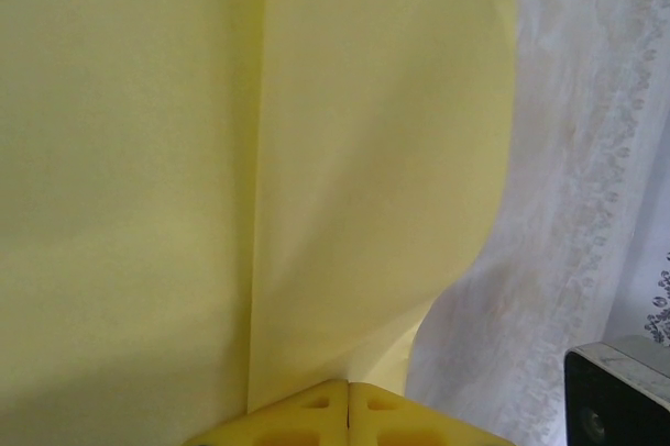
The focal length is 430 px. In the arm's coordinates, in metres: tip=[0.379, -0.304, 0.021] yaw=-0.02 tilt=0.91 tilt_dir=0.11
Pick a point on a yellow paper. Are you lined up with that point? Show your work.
Yellow paper: at (387, 75)
Where the gripper would land, going straight down: (332, 395)
Offset right in the image ≈ 0.011 m
Offset up in the image ≈ 0.067 m
Image right, in the arm's axes = (cos(yaw), sin(yaw)) = (cos(-0.02), sin(-0.02)) = (1.000, -0.020)
Image up, in the arm's axes = (-sin(yaw), cos(yaw)) = (0.020, 1.000)
Move = offset right × image right + offset up × image up = 0.011 × (1.000, -0.020) + 0.067 × (0.020, 1.000) = (0.012, 0.067) m
Target = tip + move = (0.379, -0.304) + (0.012, 0.067) = (0.391, -0.237) m
Distance to move = √(0.012² + 0.067²) = 0.068 m
Lined up (within 0.02 m)? 0.068 ≥ 0.02, so no
